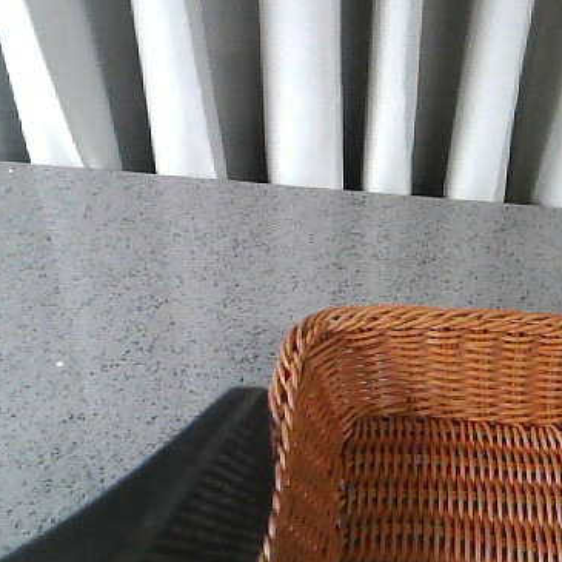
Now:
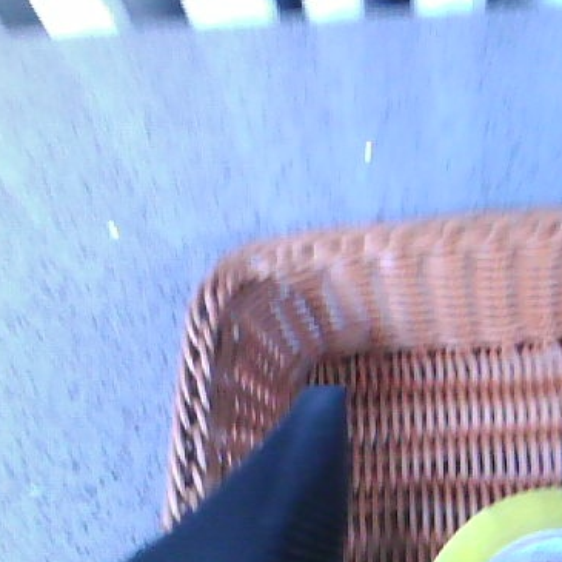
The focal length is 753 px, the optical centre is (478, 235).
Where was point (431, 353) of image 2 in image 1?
[456, 423]
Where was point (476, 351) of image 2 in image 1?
[492, 427]
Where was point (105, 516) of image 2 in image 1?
hidden
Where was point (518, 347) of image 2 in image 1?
[526, 428]
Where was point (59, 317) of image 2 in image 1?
[139, 369]
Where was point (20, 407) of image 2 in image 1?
[95, 431]
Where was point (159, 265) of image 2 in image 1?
[229, 341]
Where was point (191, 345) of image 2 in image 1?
[279, 367]
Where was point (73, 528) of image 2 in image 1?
hidden
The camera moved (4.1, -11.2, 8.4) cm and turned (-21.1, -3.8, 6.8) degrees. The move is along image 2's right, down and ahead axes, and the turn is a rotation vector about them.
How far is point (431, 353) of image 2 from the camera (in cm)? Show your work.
Match in image 1: (456, 423)
Lens distortion: small
With the camera's turn undone = (456, 423) rotated by (21.1, 3.8, -6.8) degrees = (512, 140)
Disparity in y = 140 - 353 = -213 px
Pixels from centre = 140 - 235 = -95 px
Depth = (focal length * move down - pixels from centre * move ahead) / disparity = (753 * (-11.2) - (-95) * 8.4) / (-213) = (-8433.6 - (-798)) / (-213) = -7635.6 / (-213) = 35.8 cm
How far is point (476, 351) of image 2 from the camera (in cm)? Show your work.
Match in image 1: (492, 427)
Lens distortion: small
With the camera's turn undone = (492, 427) rotated by (21.1, 3.8, -6.8) degrees = (547, 140)
Disparity in y = 140 - 351 = -211 px
Pixels from centre = 140 - 235 = -95 px
Depth = (focal length * move down - pixels from centre * move ahead) / disparity = (753 * (-11.2) - (-95) * 8.4) / (-211) = (-8433.6 - (-798)) / (-211) = -7635.6 / (-211) = 36.2 cm
